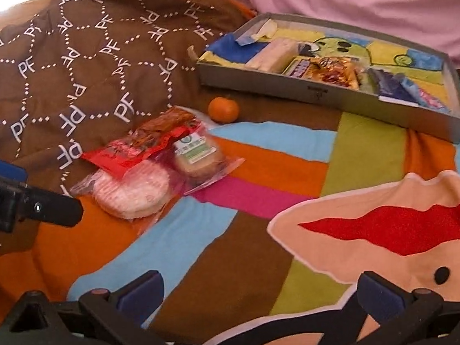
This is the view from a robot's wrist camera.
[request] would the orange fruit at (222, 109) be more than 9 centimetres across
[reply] No
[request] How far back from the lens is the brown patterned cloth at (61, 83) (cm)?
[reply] Approximately 32.3 centimetres
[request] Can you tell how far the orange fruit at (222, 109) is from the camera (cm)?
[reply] Approximately 33.8 centimetres
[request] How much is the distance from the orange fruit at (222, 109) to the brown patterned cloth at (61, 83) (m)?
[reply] Approximately 0.233 metres
